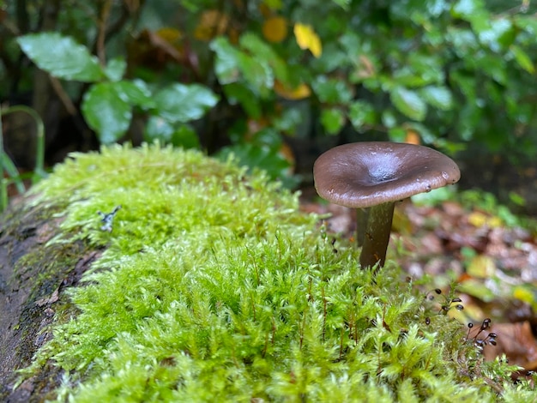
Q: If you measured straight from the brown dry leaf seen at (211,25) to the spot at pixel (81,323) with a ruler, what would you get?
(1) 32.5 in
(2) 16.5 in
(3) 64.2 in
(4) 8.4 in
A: 2
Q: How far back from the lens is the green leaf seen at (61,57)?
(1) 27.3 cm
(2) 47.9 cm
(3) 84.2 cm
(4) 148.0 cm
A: 2
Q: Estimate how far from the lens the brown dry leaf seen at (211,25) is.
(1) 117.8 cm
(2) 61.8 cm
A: 2
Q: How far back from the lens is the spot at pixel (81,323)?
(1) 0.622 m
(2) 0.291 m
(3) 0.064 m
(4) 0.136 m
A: 2
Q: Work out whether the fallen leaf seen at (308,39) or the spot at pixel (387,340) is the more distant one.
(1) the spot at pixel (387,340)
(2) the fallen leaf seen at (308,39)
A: 2
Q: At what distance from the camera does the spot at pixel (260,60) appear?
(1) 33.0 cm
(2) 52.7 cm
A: 2
